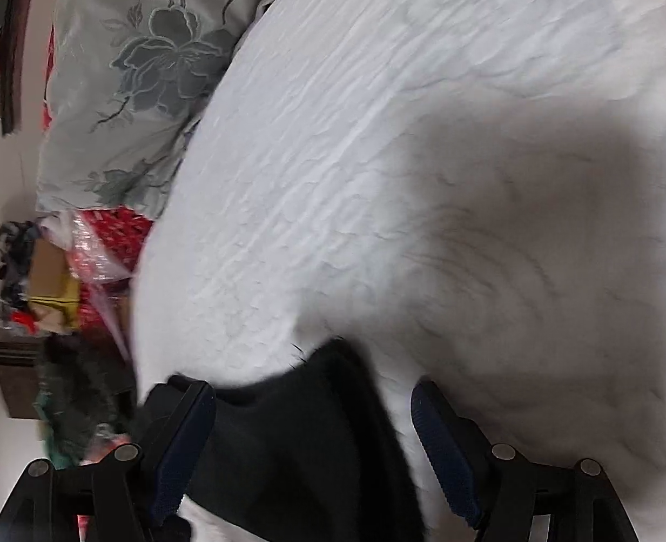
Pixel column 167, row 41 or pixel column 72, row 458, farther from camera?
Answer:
Pixel column 72, row 458
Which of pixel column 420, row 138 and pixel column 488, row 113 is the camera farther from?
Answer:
Pixel column 420, row 138
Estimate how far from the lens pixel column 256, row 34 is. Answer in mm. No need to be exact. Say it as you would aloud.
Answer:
Two hundred seventy millimetres
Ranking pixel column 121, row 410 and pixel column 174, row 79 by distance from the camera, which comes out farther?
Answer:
Pixel column 121, row 410
